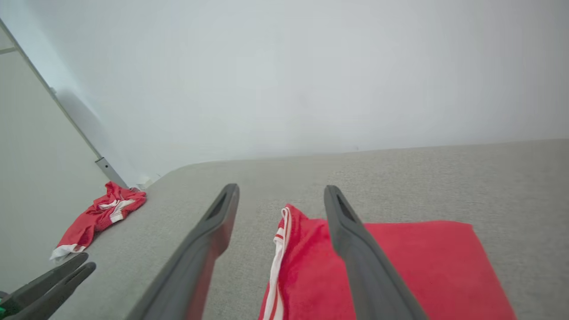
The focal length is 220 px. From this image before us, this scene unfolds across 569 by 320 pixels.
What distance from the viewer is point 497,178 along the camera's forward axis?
0.282 metres

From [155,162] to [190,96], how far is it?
0.513 meters

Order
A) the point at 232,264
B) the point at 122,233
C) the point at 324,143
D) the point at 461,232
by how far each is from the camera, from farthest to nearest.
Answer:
1. the point at 324,143
2. the point at 122,233
3. the point at 232,264
4. the point at 461,232

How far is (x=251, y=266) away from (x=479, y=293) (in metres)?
0.221

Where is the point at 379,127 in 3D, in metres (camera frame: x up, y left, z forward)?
(0.083, -0.261, 0.594)

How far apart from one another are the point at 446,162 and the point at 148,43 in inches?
34.92

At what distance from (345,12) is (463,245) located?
49.5 centimetres

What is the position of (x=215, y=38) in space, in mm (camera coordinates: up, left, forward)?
(343, 194, 622)

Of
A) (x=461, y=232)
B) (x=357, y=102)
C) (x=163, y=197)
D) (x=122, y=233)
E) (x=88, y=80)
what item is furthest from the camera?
(x=88, y=80)

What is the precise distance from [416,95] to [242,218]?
486 millimetres

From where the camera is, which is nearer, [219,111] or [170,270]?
[170,270]

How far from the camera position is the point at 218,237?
0.080m

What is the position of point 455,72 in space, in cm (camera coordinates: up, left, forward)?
(18.7, -37.7, 46.6)

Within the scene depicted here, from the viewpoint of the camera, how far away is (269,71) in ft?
2.036

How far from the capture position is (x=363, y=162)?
0.399m

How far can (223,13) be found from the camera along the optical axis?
57.3 centimetres

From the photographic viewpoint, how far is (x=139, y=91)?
0.861 metres

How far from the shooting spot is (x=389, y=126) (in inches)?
22.89

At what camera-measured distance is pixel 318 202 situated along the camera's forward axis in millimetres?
327

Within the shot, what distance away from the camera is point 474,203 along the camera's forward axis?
0.841 ft

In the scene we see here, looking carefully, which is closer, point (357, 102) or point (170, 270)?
point (170, 270)

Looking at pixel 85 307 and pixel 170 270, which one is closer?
pixel 170 270

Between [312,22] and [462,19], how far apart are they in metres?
0.305
